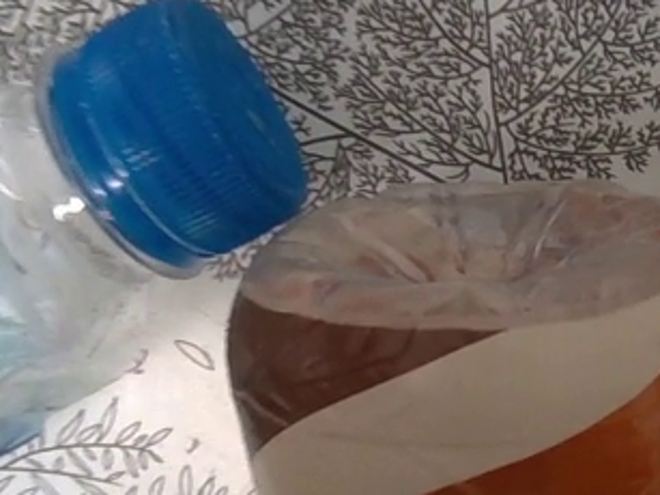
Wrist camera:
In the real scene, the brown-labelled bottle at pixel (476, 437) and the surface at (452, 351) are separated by 8 millimeters, point to point.
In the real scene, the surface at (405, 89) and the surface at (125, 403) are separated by 73 millimeters, point to point.
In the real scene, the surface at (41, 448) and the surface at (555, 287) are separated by 113 millimeters, point to point.
